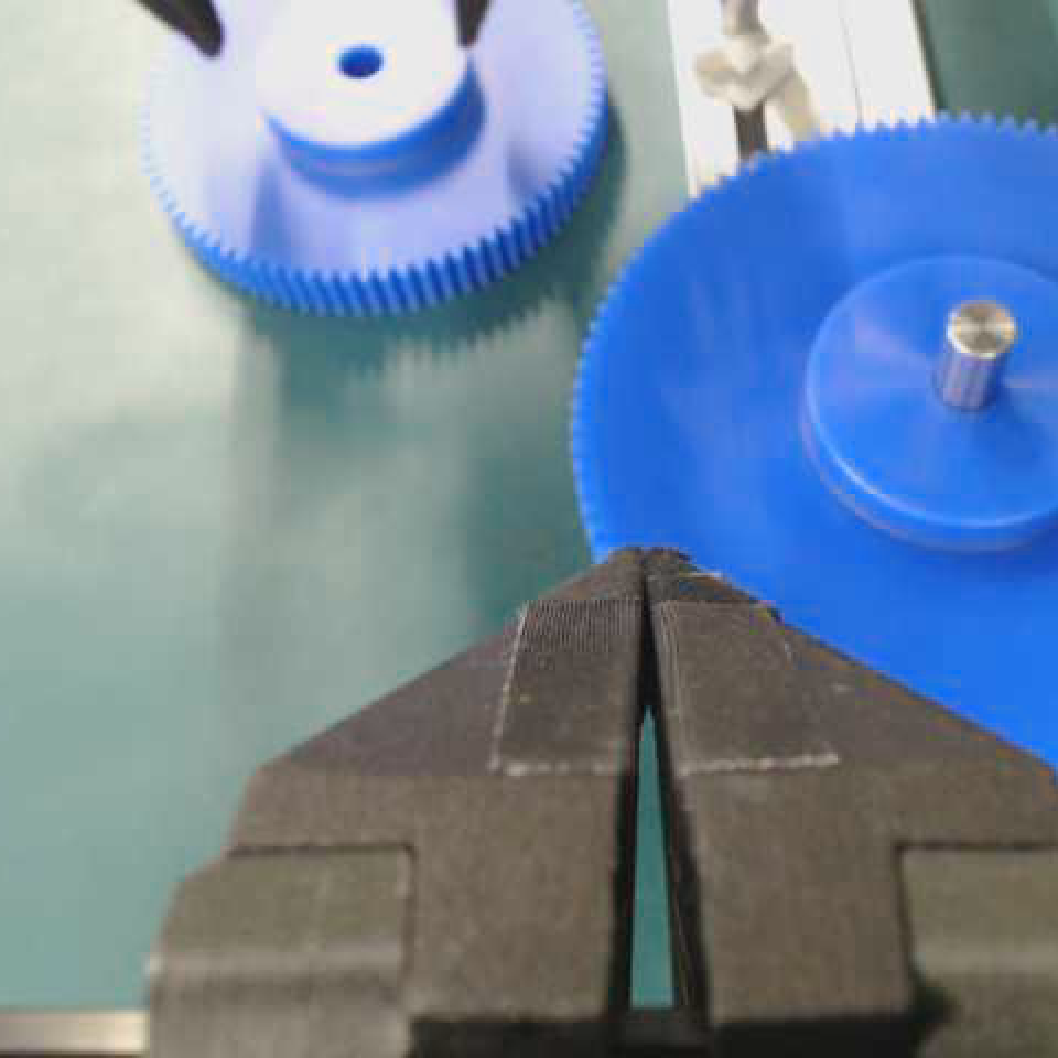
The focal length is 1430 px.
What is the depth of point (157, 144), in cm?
36.3
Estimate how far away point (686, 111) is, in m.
0.36
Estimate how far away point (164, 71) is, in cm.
37.3
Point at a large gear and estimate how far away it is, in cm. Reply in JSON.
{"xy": [351, 166], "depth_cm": 34.6}
